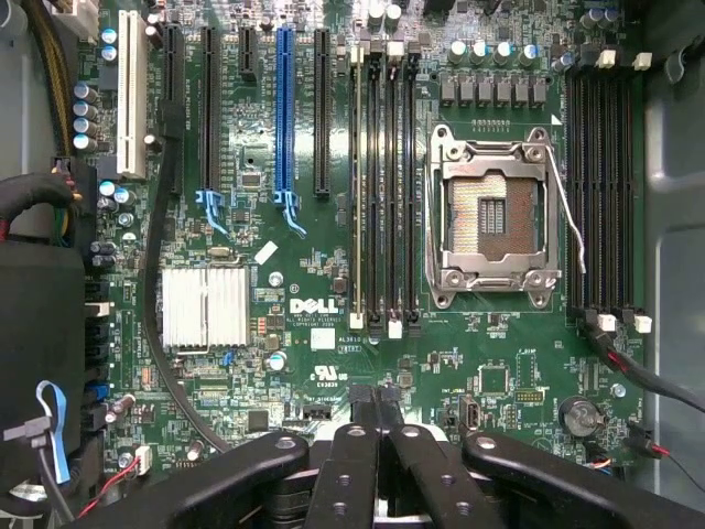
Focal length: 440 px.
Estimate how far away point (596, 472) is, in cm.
8.9
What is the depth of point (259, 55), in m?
0.24
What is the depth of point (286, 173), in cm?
23.1
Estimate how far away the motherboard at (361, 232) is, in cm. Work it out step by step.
Actual span ≈ 30.8 cm
Endpoints: (99, 237), (643, 228)
Span in the image = √((643 − 99)² + (237 − 228)²) = 544 px
Depth = focal length × actual span / span in the image = 440 × 30.8 / 544 = 24.9 cm
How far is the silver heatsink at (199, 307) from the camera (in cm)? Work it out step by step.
Actual span ≈ 4.6 cm
Endpoints: (164, 308), (248, 306)
Span in the image = √((248 − 164)² + (308 − 306)²) = 84 px
Depth = focal length × actual span / span in the image = 440 × 4.6 / 84 = 24.1 cm
